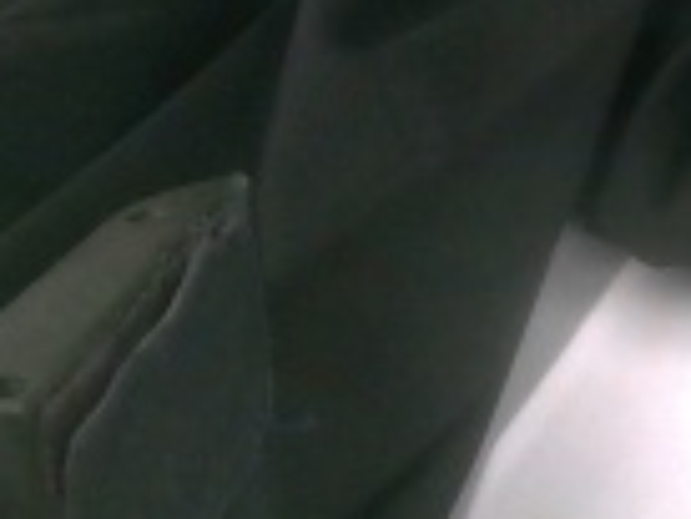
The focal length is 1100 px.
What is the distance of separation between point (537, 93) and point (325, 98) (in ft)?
0.098

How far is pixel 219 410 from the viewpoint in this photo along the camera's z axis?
90 mm

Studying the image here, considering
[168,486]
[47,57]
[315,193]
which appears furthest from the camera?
[47,57]

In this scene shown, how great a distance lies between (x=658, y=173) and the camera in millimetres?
156

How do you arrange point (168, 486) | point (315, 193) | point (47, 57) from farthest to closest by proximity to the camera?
point (47, 57) > point (315, 193) > point (168, 486)

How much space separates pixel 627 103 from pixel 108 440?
105 millimetres

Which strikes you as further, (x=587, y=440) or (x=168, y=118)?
(x=168, y=118)

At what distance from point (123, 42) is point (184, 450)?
0.362 feet

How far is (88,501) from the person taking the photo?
0.236 ft

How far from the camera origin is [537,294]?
0.156 meters

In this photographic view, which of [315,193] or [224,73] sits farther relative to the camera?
[224,73]

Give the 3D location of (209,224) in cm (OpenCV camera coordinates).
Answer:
(-1.0, -0.3, 9.0)

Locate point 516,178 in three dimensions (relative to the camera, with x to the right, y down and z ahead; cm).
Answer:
(2.4, -1.1, 15.2)

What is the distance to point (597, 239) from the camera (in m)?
0.164

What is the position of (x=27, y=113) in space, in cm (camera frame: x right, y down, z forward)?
(-4.7, -2.3, 17.8)

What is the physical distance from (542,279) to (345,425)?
0.128 ft

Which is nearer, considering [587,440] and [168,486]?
[168,486]

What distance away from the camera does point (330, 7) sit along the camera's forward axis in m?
0.164

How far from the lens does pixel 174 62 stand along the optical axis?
0.183 m

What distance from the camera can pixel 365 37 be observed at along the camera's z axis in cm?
16.4

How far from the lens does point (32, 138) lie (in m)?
0.178

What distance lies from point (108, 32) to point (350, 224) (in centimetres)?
6.3
